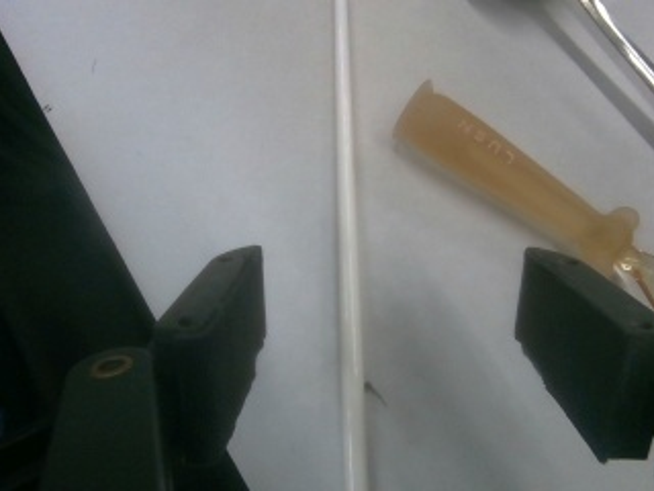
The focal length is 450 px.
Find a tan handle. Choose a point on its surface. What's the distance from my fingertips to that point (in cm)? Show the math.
Where the fingertips would meet: at (386, 271), depth ≈ 11.2 cm
Tan handle: at (440, 127), depth ≈ 13.5 cm
Ahead = object depth − fingertip depth = 13.5 − 11.2 = 2.3 cm
Right of the fingertips ≈ 1.8 cm
Down from the fingertips ≈ -4.2 cm
Distance = √(ahead² + right² + down²) = √(2.3² + 1.8² + (-4.2)²) = 5.1 cm
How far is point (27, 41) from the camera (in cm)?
16.5
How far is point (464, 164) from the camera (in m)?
0.135
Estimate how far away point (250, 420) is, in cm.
13.5
